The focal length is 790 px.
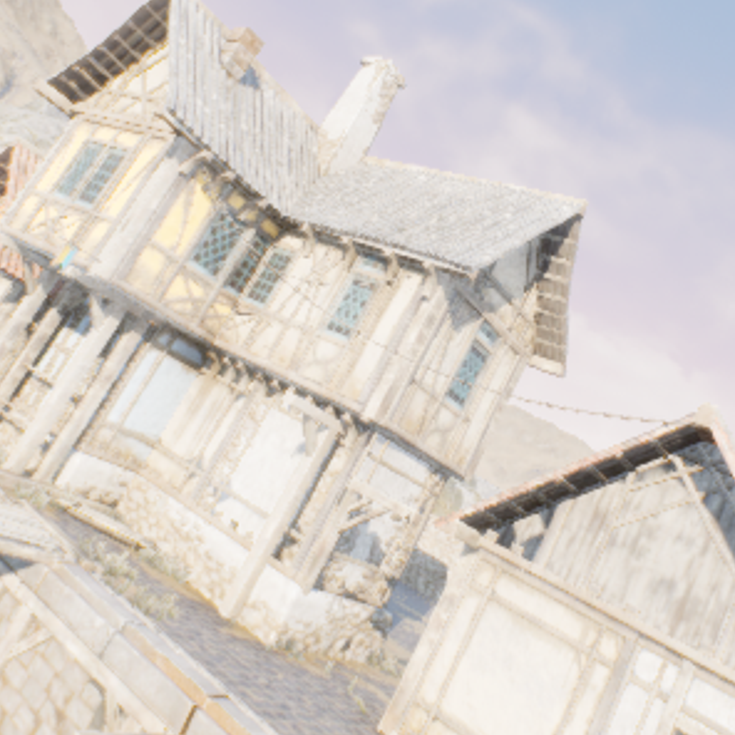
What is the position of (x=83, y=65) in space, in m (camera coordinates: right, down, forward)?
(-5.95, -6.47, 16.92)

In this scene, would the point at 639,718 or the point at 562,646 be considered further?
the point at 562,646

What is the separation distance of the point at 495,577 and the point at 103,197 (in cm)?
1008

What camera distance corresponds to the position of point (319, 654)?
49.4ft

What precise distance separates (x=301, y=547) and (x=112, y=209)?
7.14 meters

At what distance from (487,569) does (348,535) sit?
3443 millimetres

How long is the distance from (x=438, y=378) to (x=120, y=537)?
650 centimetres

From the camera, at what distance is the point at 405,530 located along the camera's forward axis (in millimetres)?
16403

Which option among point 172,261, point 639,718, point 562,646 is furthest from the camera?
point 172,261

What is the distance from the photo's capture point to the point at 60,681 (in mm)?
11235

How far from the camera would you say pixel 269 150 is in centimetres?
1717

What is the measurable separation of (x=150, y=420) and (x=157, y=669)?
301 inches

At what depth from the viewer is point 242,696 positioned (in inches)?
430

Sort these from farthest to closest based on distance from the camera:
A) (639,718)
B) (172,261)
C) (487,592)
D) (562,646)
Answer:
(172,261) > (487,592) > (562,646) > (639,718)

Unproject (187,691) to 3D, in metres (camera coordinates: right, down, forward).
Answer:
(-2.03, 3.71, 10.08)

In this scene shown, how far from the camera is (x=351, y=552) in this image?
15319 millimetres

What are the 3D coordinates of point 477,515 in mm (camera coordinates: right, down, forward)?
(1693, 2122, 11982)

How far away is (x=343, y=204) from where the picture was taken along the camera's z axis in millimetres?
17093

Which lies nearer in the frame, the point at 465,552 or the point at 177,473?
the point at 465,552

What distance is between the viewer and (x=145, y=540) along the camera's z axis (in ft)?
51.8

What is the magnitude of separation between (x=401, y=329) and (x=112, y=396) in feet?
19.9

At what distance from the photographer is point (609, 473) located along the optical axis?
11.6 metres

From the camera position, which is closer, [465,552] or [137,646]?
[137,646]
